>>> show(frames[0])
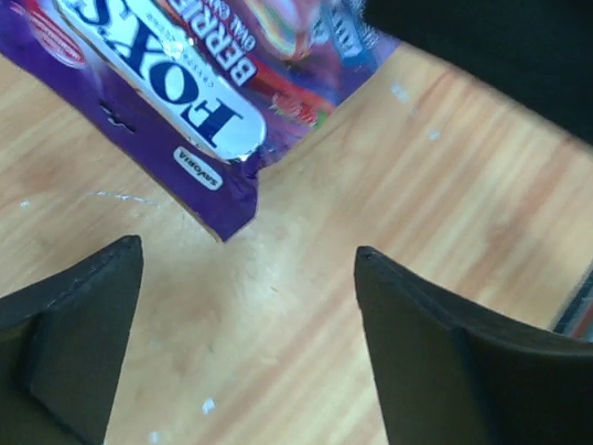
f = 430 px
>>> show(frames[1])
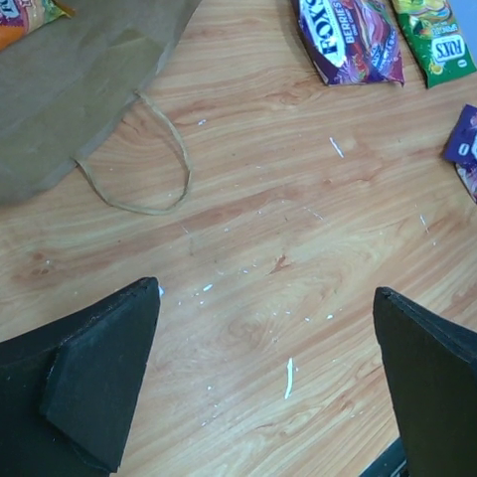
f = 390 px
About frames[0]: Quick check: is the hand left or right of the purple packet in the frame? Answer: Right
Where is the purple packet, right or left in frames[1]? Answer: Right
